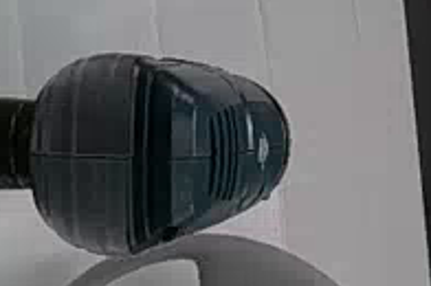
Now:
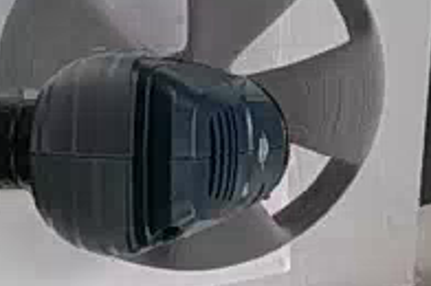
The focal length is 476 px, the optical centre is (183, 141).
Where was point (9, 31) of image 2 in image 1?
out of view
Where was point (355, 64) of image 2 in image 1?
out of view
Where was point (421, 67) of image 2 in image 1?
[422, 283]
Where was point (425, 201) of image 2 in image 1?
out of view
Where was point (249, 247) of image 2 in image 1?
out of view
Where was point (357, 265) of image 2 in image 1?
out of view
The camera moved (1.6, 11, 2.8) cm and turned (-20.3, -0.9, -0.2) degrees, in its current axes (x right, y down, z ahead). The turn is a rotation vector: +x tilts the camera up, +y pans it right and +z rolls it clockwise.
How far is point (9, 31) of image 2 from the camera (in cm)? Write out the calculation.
Same point in image 1: out of view, so can't triangulate
Depth ≈ 33.0 cm
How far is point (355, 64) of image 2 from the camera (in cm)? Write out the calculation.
Same point in image 1: out of view, so can't triangulate
Depth ≈ 33.5 cm
